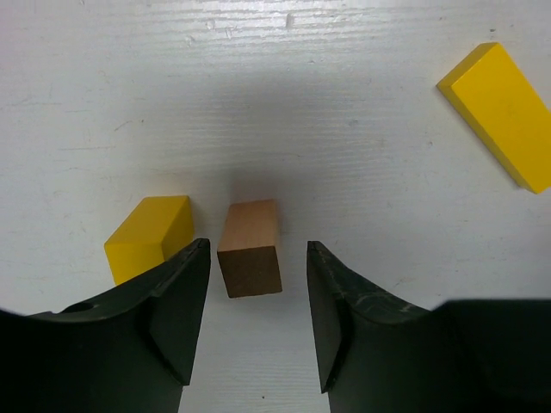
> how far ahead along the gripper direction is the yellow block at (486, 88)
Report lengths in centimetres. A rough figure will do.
About 5 cm.
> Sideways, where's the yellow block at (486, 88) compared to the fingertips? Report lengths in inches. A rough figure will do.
Roughly 4 in right for the yellow block at (486, 88).
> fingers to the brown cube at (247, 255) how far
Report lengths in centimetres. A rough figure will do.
The gap is 1 cm.
